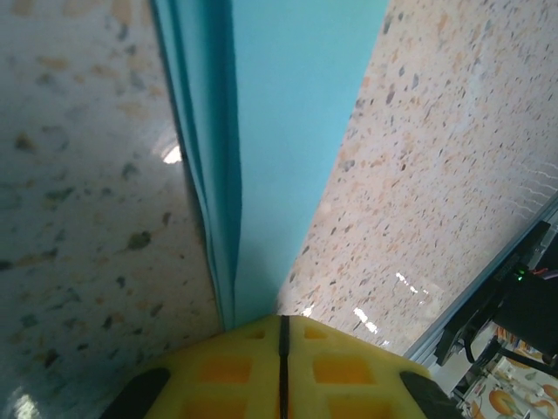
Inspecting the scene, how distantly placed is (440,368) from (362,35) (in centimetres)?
40.8

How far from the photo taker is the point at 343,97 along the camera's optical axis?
6.7 centimetres

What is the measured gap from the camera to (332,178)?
0.261ft

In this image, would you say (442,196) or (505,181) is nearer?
(442,196)

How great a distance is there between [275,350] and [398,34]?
71 mm

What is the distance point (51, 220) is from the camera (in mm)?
43

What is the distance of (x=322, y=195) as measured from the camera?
3.15 inches

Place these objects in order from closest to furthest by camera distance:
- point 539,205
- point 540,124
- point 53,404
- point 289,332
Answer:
1. point 53,404
2. point 289,332
3. point 540,124
4. point 539,205

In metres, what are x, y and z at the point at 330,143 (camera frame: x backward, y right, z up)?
(-0.071, 0.011, 0.014)

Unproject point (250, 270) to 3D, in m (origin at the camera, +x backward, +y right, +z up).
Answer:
(-0.073, -0.006, -0.013)

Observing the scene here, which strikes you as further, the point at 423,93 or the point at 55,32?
the point at 423,93

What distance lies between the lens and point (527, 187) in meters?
0.239

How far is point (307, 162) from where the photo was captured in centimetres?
6.9

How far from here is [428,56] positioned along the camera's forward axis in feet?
0.268

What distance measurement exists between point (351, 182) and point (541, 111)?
149 mm

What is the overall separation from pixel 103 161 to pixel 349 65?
47mm

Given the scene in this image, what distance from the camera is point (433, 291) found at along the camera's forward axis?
199mm

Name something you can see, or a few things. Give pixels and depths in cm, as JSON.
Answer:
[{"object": "paper", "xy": [279, 131], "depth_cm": 6.0}]
